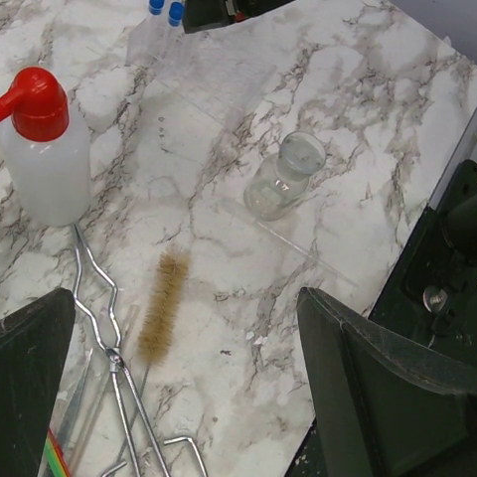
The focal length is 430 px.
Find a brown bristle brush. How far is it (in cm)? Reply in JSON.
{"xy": [174, 263], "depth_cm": 37.3}
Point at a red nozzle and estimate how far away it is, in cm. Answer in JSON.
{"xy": [33, 101], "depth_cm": 23.8}
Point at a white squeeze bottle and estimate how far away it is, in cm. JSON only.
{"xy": [45, 136], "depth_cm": 26.2}
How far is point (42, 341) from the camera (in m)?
0.118
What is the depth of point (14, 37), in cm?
41.7
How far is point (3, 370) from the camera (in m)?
0.095
